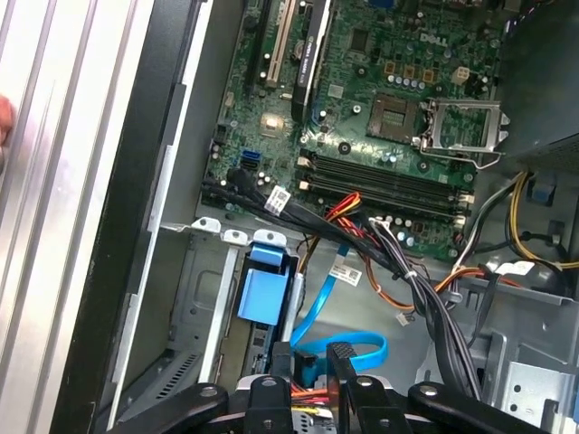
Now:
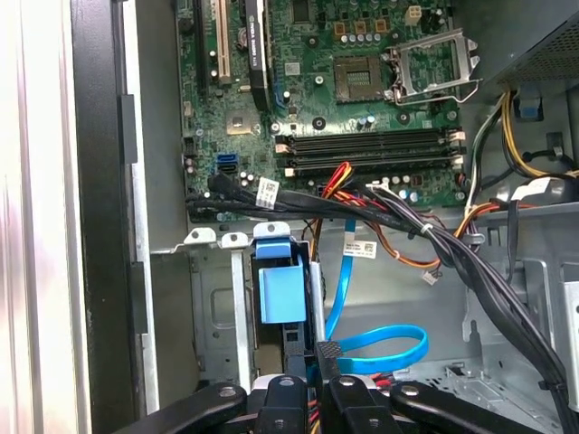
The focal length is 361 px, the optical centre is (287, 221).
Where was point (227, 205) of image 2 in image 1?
[238, 199]
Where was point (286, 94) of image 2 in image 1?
[322, 113]
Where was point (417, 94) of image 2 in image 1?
[442, 149]
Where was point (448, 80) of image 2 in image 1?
[474, 145]
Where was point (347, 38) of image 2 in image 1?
[394, 78]
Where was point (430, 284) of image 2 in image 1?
[401, 325]
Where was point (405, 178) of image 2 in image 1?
[407, 222]
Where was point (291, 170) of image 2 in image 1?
[306, 184]
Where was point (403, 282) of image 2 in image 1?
[377, 316]
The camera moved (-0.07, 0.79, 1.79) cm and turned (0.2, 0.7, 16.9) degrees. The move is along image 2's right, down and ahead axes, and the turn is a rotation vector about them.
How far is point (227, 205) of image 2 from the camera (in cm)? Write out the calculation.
Same point in image 1: (238, 199)
Lens distortion: small
With the camera's turn undone = (238, 199) rotated by (-0.2, -0.7, -16.9) degrees = (229, 216)
Parallax in y = 216 - 205 = 11 px
Pixels from centre = 216 - 221 = -5 px
Depth = (focal length * move down - pixels from centre * move ahead) / parallax = (361 * 0.79 - (-5) * 1.79) / 11 = (285.19 - (-8.95)) / 11 = 294.14 / 11 = 26.7 cm
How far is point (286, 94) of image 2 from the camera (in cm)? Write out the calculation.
Same point in image 1: (322, 113)
Lens distortion: small
With the camera's turn undone = (322, 113) rotated by (-0.2, -0.7, -16.9) degrees = (285, 110)
Parallax in y = 110 - 94 = 16 px
Pixels from centre = 110 - 221 = -111 px
Depth = (focal length * move down - pixels from centre * move ahead) / parallax = (361 * 0.79 - (-111) * 1.79) / 16 = (285.19 - (-198.69)) / 16 = 483.88 / 16 = 30.2 cm
